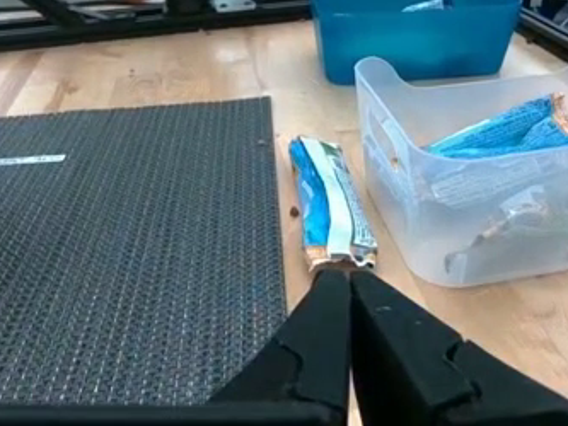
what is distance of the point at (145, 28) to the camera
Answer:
Approximately 67.3 cm.
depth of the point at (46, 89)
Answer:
Approximately 54.8 cm.
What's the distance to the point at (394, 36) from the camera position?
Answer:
It's 48.6 cm away.
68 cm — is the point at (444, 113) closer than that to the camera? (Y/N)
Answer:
Y.
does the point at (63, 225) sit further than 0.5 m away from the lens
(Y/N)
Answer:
N.
